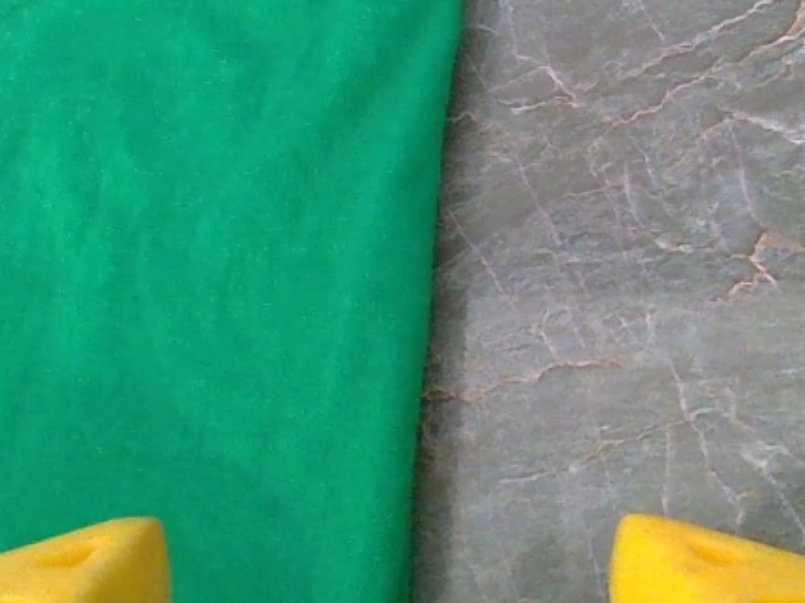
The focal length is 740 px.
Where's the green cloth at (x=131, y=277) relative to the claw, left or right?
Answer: Left, I think.
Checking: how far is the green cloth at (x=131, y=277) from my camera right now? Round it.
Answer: It's roughly 21 cm from the lens.
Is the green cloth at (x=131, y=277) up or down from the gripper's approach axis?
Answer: Move down.
